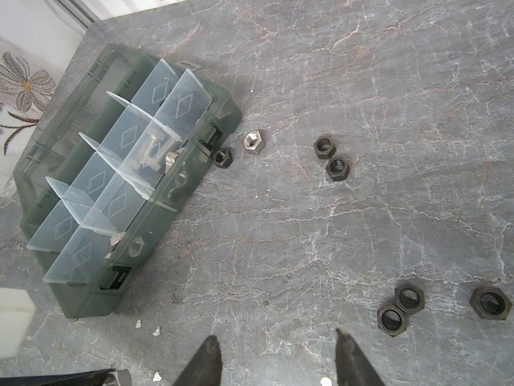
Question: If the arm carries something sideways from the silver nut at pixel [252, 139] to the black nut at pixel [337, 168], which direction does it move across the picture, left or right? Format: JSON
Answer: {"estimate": "right"}

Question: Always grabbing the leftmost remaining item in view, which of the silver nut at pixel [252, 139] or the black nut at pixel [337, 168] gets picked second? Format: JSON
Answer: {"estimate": "the black nut"}

